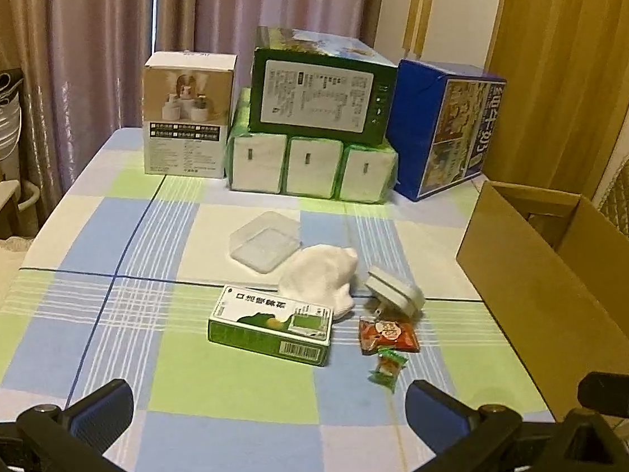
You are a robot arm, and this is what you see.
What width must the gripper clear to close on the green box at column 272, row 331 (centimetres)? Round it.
6 centimetres.
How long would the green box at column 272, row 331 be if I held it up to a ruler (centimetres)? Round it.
11 centimetres.
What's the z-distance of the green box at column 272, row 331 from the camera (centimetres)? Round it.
39 centimetres.
